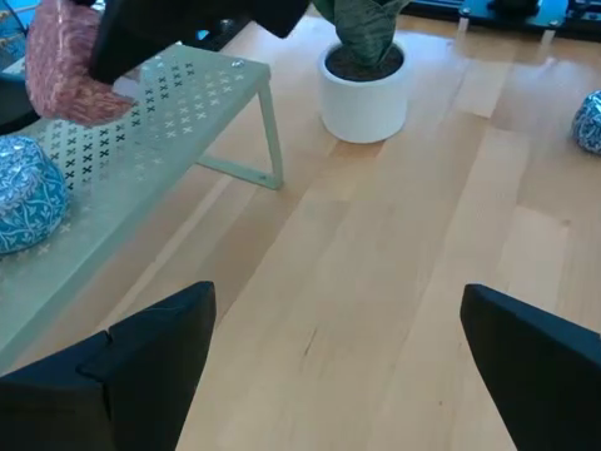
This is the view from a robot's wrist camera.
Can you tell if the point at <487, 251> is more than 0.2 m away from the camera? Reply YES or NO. YES.
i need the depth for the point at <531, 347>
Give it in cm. 7.8 cm.
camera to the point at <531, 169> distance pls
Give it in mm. 405 mm.
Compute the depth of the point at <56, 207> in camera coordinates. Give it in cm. 22.2 cm.
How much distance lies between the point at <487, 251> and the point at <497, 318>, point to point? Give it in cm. 29.1 cm.
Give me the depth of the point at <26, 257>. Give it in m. 0.218 m.
